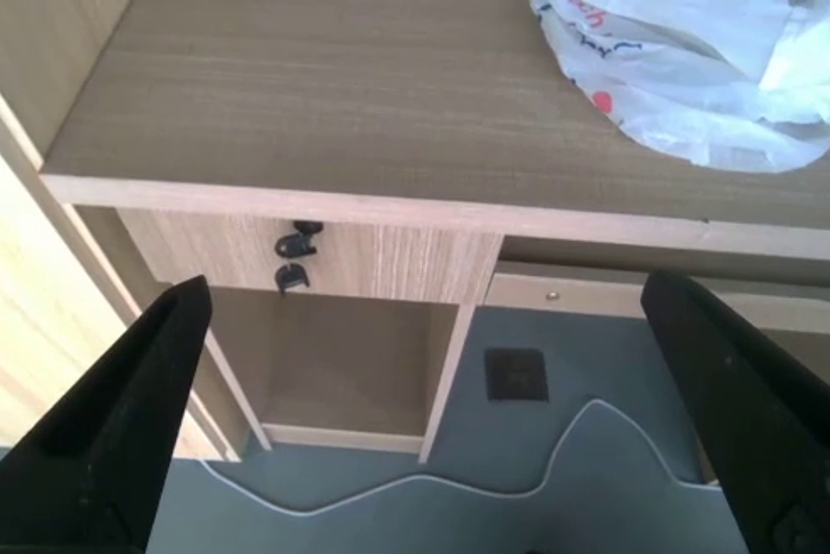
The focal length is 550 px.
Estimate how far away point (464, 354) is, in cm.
113.6
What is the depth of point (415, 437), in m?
0.897
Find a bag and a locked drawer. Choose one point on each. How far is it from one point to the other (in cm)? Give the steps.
Bag: at (732, 83), depth ≈ 35.1 cm
Locked drawer: at (400, 263), depth ≈ 45.6 cm
Offset in the image plane ≈ 23.3 cm
Depth offset = 45.6 - 35.1 = 10.5 cm
Distance = sqrt(offset in the image plane^2 + depth offset^2) = sqrt(23.3^2 + 10.5^2) = 25.6 cm
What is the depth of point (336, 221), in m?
0.383
